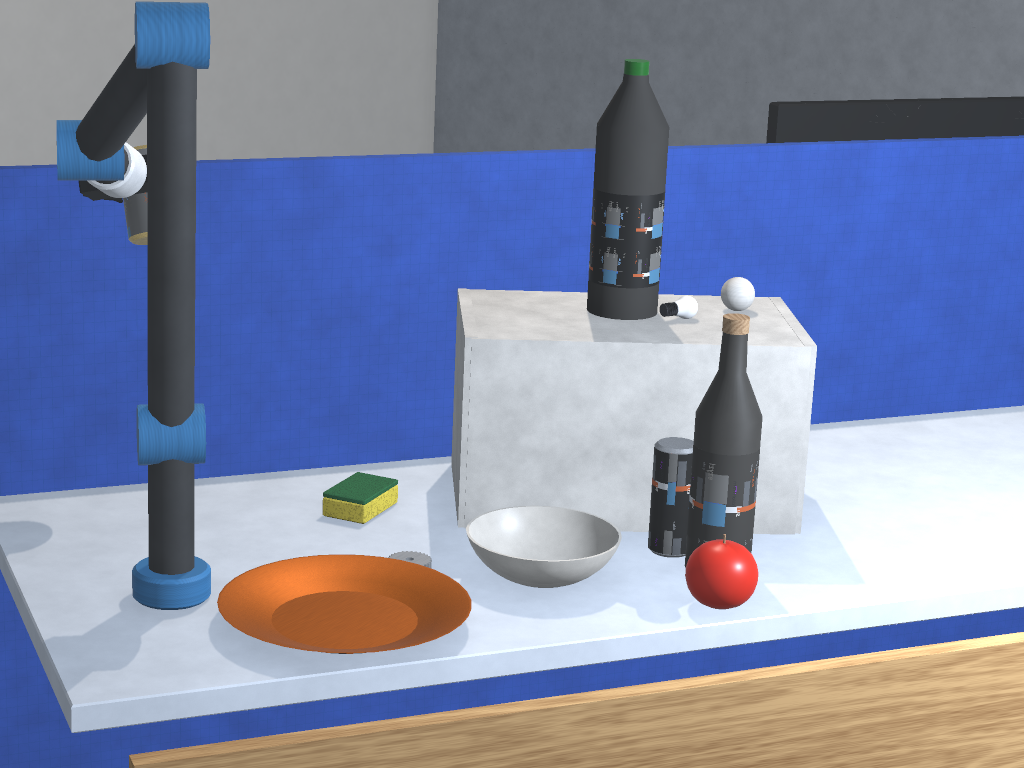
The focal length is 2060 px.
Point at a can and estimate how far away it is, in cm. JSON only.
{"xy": [670, 496], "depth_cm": 239.0}
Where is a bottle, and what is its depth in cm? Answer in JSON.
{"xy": [628, 201], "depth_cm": 248.1}
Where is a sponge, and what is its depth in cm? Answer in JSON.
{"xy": [360, 497], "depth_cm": 247.7}
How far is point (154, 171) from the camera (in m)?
2.051
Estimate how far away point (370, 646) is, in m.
2.126
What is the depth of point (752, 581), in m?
2.247
